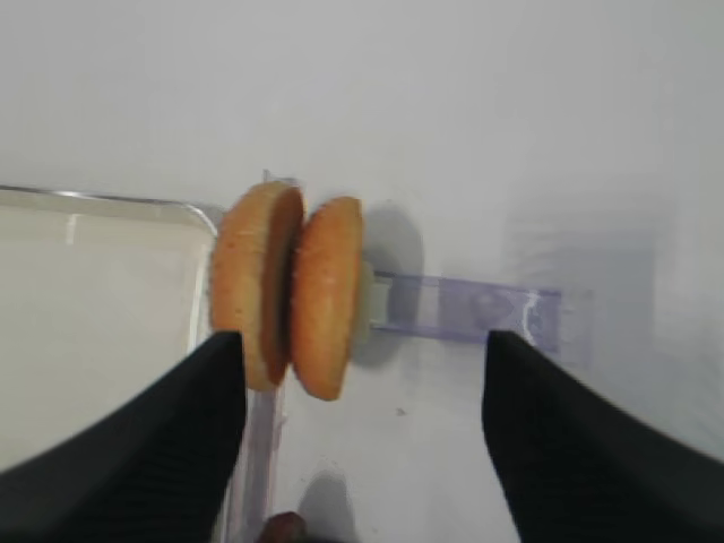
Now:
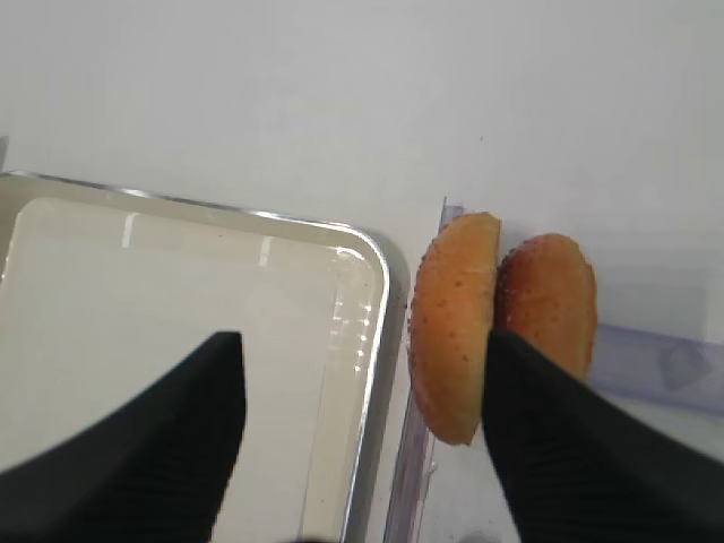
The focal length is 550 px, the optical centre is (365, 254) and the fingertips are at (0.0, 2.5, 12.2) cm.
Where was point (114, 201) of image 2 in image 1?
out of view
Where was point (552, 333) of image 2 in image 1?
[323, 284]
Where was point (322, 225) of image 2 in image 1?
[157, 203]
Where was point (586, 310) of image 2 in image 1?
[352, 262]
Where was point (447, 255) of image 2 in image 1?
[229, 220]
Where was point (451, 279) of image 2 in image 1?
[226, 242]
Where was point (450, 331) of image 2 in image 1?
[226, 288]
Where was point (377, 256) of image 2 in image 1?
[211, 229]
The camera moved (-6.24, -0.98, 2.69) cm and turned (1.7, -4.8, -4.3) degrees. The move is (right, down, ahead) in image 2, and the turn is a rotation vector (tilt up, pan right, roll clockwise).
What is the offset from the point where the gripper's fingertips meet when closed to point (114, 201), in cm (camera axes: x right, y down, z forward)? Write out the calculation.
Match in image 1: out of view, so can't triangulate
Estimated depth ~ 33.0 cm
Right of the camera ~ -14.9 cm
Down from the camera ~ -3.1 cm
From the fingertips = (right, down, depth) - fingertips = (-14.9, -3.1, 33.0) - (0.0, 2.5, 12.2) = (-14.9, -5.6, 20.8) cm
Between the fingers? no
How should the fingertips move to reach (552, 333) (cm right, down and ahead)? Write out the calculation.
Match in image 1: (323, 284)
Lens distortion: small
With the camera's turn undone = (323, 284) rotated by (-1.7, 4.8, 4.3) degrees = (366, 299)
Shift in x = 366 - 552 = -186 px
Pixels from centre = 366 - 365 = 1 px
Depth = (focal length * move right - pixels from centre * move ahead) / shift = (550 * (-6.24) - 1 * 2.69) / (-186) = (-3432 - 2.69) / (-186) = -3434.69 / (-186) = 18.5 cm
Right of the camera = (x - centre x) * depth / focal length = (552 - 365) * 18.5 / 550 = 6.3 cm
Down from the camera = (y - centre y) * depth / focal length = (333 - 254) * 18.5 / 550 = 2.7 cm
From the fingertips = (right, down, depth) - fingertips = (6.3, 2.7, 18.5) - (0.0, 2.5, 12.2) = (6.3, 0.2, 6.3) cm
Between the fingers? no
